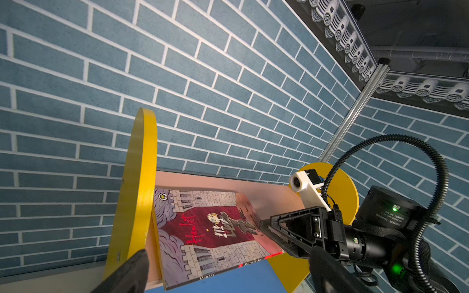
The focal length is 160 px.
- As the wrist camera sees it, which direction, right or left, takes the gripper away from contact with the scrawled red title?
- right
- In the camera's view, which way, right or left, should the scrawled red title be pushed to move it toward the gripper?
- right
